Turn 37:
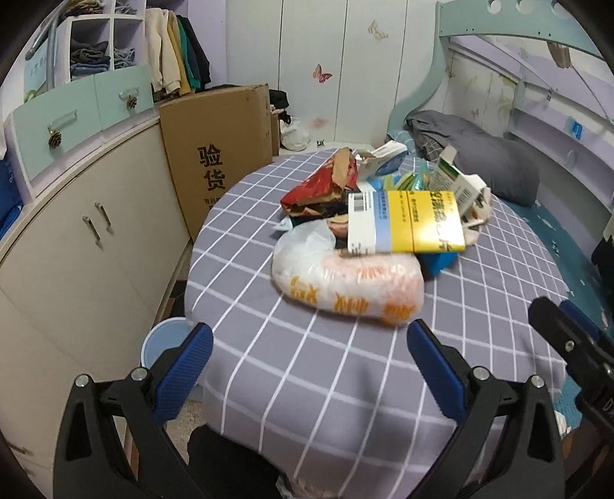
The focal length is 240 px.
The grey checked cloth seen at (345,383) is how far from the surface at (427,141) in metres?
1.346 m
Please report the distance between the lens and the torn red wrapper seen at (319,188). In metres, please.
0.250 m
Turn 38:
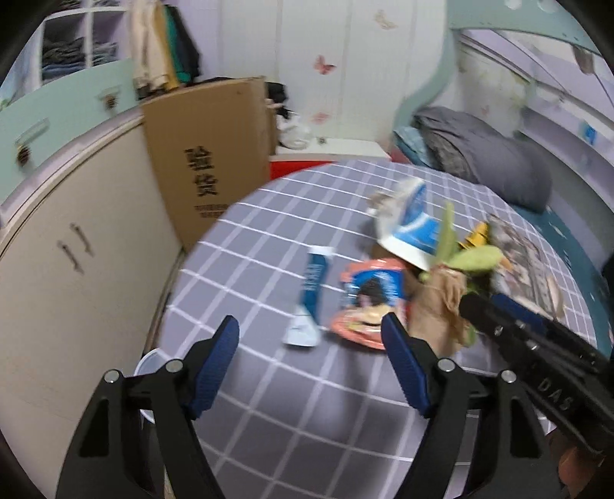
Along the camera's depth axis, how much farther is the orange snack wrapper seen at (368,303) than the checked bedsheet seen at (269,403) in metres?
0.038 m
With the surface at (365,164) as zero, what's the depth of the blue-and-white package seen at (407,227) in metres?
-0.145 m
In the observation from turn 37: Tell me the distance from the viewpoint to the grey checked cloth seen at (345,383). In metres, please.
0.148 m
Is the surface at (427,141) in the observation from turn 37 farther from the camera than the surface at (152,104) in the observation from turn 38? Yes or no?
Yes
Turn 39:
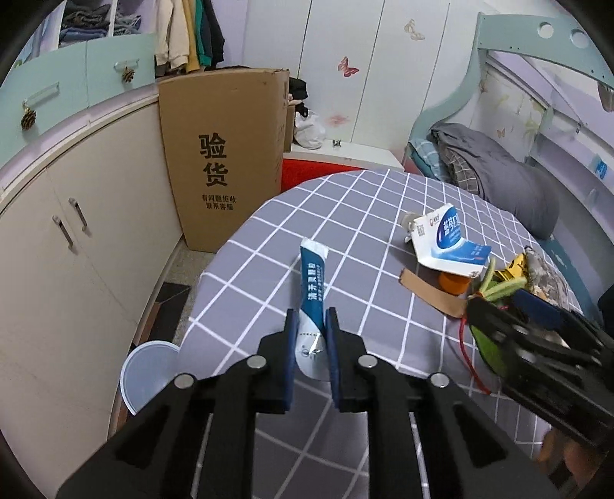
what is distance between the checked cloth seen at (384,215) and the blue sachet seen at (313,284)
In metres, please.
0.160 m
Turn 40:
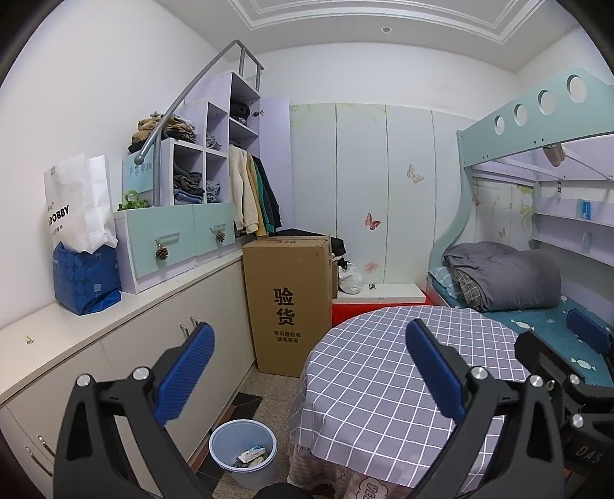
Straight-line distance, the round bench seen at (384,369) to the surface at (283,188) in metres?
1.581 m
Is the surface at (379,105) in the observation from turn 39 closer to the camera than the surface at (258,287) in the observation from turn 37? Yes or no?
No
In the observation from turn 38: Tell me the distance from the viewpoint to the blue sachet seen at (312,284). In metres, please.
0.192 m
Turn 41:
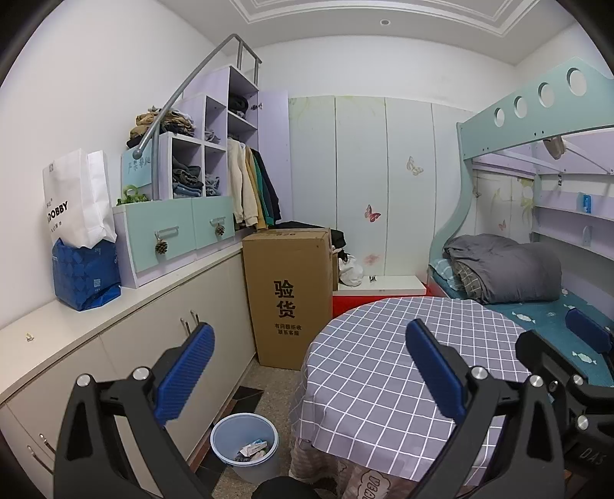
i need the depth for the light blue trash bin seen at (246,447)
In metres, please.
0.686 m
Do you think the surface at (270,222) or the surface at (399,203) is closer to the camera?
The surface at (270,222)
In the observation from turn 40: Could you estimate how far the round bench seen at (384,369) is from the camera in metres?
0.427 m
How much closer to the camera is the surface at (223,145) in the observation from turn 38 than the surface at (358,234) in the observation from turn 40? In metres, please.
1.079 m
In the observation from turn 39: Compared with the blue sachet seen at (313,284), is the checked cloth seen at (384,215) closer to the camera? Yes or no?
No
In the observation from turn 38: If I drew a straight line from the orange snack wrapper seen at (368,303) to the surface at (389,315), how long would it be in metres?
0.056 m
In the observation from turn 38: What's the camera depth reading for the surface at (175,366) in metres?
0.069 m
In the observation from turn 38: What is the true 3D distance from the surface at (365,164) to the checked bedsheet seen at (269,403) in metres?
0.375 m
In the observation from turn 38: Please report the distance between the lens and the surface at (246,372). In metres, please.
0.144 m
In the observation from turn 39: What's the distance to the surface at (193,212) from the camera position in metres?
0.955 m
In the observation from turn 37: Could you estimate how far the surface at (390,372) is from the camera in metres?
0.153 m
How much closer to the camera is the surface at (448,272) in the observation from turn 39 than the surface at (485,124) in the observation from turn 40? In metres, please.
0.870 m
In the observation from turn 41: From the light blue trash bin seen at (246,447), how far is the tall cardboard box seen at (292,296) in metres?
0.804 m
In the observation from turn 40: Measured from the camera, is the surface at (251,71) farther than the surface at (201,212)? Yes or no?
Yes
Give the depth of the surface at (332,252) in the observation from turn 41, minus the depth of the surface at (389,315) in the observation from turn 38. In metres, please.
1.426 m
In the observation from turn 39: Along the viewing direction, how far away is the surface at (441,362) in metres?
0.141 m
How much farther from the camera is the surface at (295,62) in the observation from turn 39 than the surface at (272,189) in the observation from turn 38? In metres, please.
0.723 m
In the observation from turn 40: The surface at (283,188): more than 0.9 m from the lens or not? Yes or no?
Yes
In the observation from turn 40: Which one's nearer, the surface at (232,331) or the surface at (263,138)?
The surface at (232,331)
